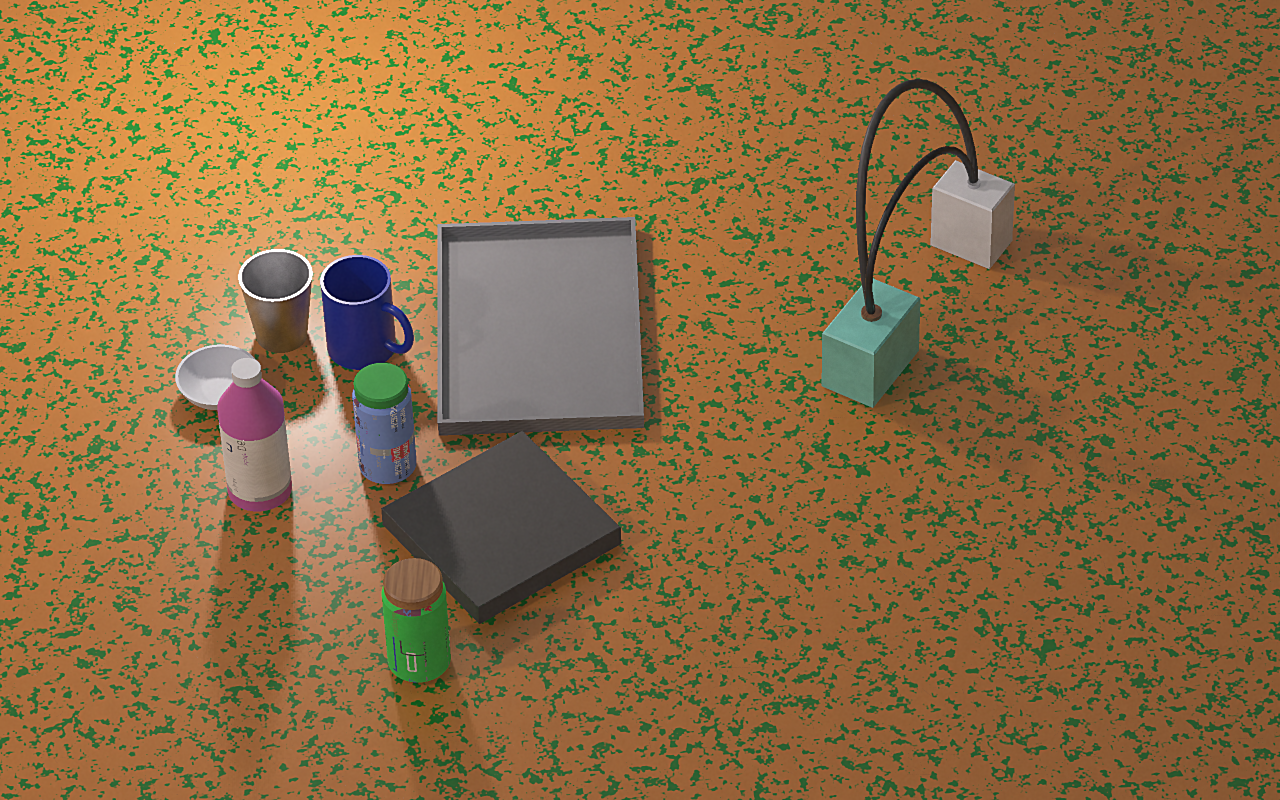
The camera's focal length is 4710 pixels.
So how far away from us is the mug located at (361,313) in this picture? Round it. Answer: 5.0 meters
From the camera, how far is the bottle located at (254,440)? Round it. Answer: 4.8 meters
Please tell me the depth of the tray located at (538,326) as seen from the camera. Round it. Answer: 5.1 meters
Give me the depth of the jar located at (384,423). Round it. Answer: 4.9 meters
